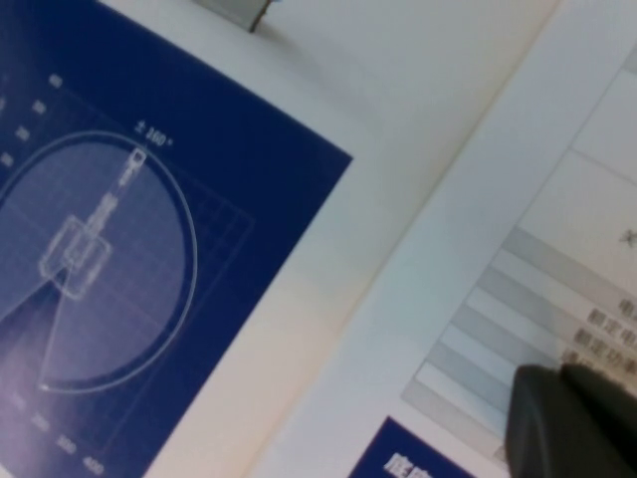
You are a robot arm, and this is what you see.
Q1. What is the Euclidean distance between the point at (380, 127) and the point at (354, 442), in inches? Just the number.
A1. 2.6

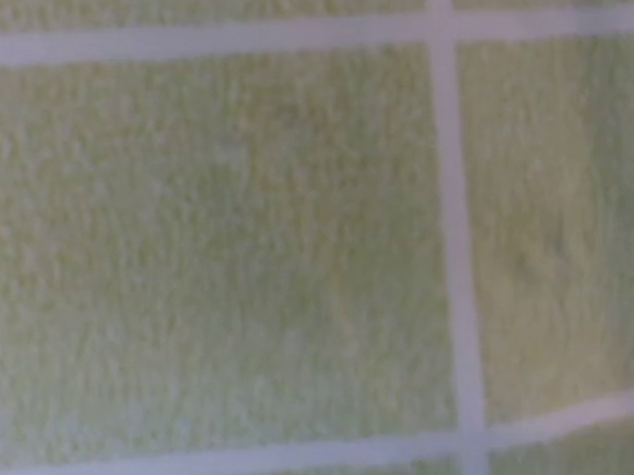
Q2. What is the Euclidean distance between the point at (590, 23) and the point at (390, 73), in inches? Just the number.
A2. 0.9

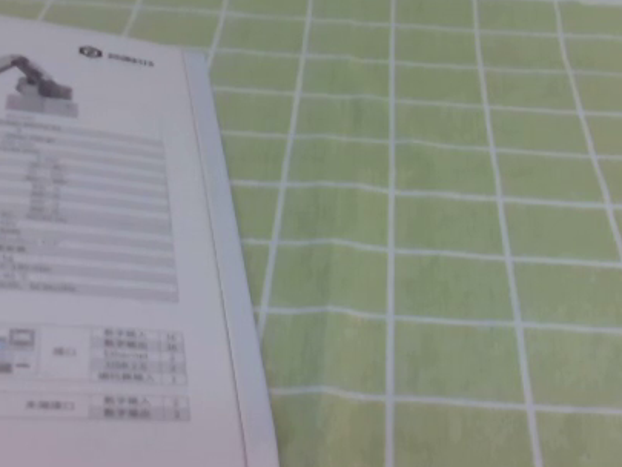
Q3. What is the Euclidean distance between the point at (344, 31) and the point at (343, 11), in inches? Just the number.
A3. 1.0

